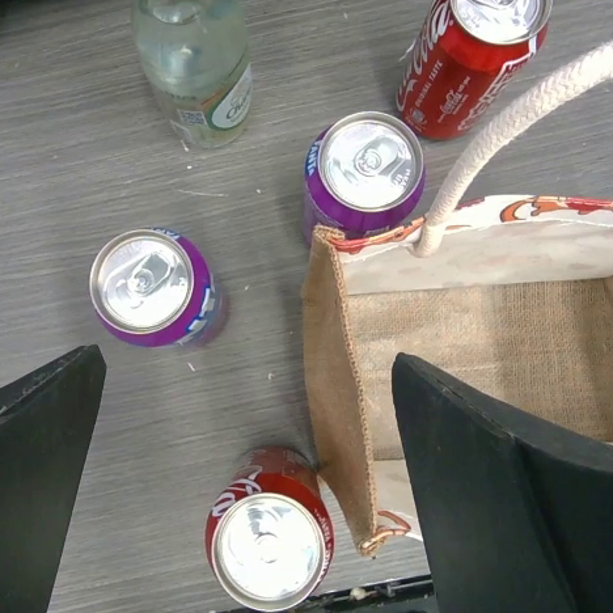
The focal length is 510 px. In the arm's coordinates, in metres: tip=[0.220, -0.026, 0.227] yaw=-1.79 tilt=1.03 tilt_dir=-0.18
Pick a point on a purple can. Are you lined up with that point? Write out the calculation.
Purple can: pixel (366, 170)
Where the gripper would land if lowered vertically: (271, 368)
Offset right in the image ~ 0.053 m
Offset up in the image ~ 0.100 m
Image right, in the arm's axes = (cos(yaw), sin(yaw)) = (cos(-1.79), sin(-1.79)) = (-0.217, -0.976)
Image up, in the arm's axes = (-sin(yaw), cos(yaw)) = (0.976, -0.217)
Move = offset right * image right + offset up * image up = 0.053 * (-0.217, -0.976) + 0.100 * (0.976, -0.217) = (0.086, -0.073) m
Target = tip + move = (0.220, -0.026) + (0.086, -0.073) = (0.306, -0.099) m
Length of the move = sqrt(0.086**2 + (-0.073)**2) = 0.113 m
Lined up (within 0.02 m)? 0.113 >= 0.02, so no
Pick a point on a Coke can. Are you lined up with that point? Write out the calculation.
Coke can: pixel (270, 527)
Where the gripper would land if lowered vertically: (271, 368)
Offset right in the image ~ 0.004 m
Offset up in the image ~ -0.076 m
Image right, in the arm's axes = (cos(yaw), sin(yaw)) = (cos(-1.79), sin(-1.79)) = (-0.217, -0.976)
Image up, in the arm's axes = (-sin(yaw), cos(yaw)) = (0.976, -0.217)
Move = offset right * image right + offset up * image up = 0.004 * (-0.217, -0.976) + (-0.076) * (0.976, -0.217) = (-0.075, 0.013) m
Target = tip + move = (0.220, -0.026) + (-0.075, 0.013) = (0.145, -0.013) m
Length of the move = sqrt((-0.075)**2 + 0.013**2) = 0.076 m
Lined up (within 0.02 m)? 0.076 >= 0.02, so no
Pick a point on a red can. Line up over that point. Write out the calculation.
Red can: pixel (482, 30)
Where the gripper would land if lowered vertically: (271, 368)
Offset right in the image ~ 0.116 m
Offset up in the image ~ 0.178 m
Image right, in the arm's axes = (cos(yaw), sin(yaw)) = (cos(-1.79), sin(-1.79)) = (-0.217, -0.976)
Image up, in the arm's axes = (-sin(yaw), cos(yaw)) = (0.976, -0.217)
Move = offset right * image right + offset up * image up = 0.116 * (-0.217, -0.976) + 0.178 * (0.976, -0.217) = (0.149, -0.152) m
Target = tip + move = (0.220, -0.026) + (0.149, -0.152) = (0.369, -0.178) m
Length of the move = sqrt(0.149**2 + (-0.152)**2) = 0.213 m
Lined up before the move (within 0.02 m)? 0.213 >= 0.02, so no
